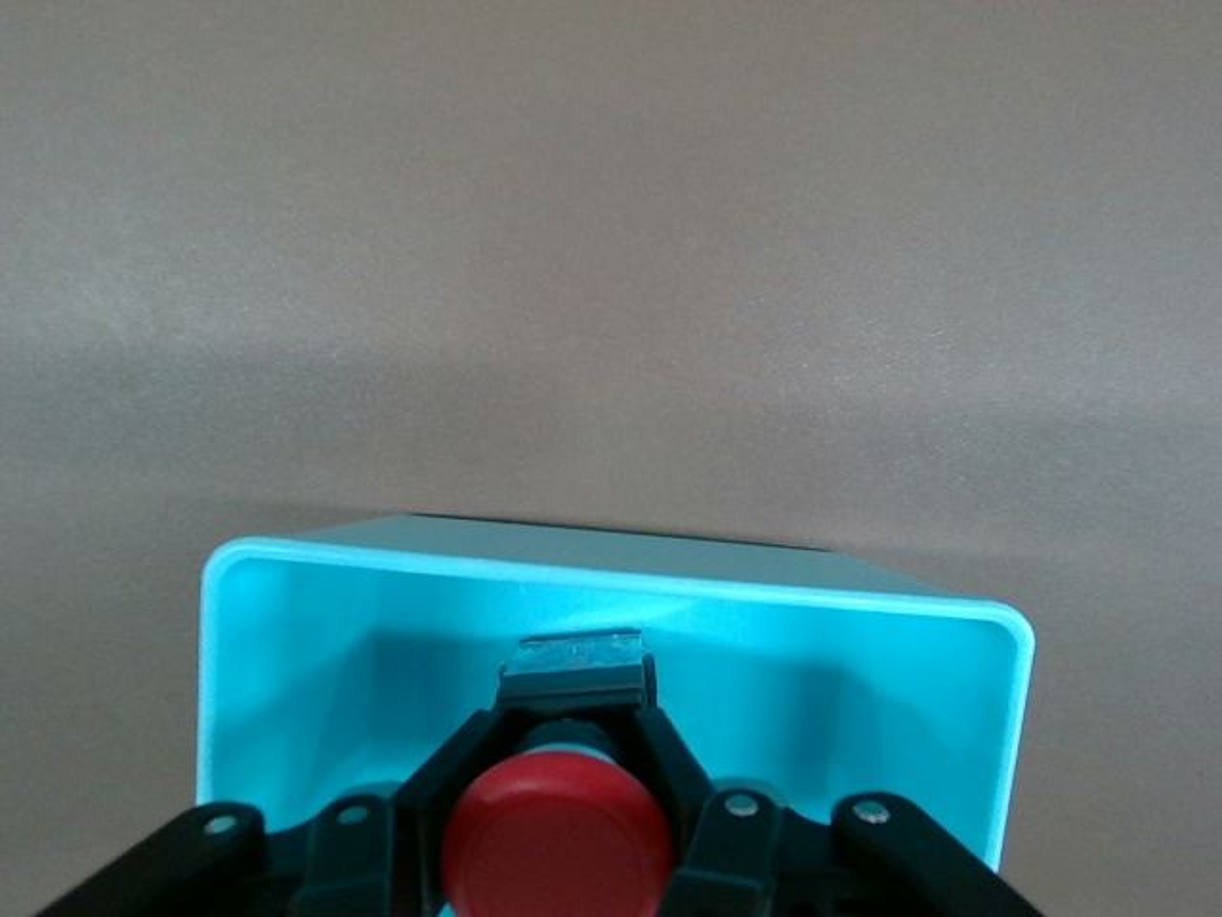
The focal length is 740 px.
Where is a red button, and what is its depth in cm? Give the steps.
Position in the image: (554, 835)
Edges: (445, 833), (669, 833)
Size in the image = 669 - 445 = 224 px
Actual size ≈ 3.4 cm
Depth = focal length × actual size / size in the image = 740 × 3.4 / 224 = 11.2 cm
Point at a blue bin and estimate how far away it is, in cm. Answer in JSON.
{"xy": [825, 677], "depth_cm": 20.1}
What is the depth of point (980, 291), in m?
0.192
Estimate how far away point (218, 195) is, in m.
0.187
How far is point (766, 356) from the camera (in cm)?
19.3
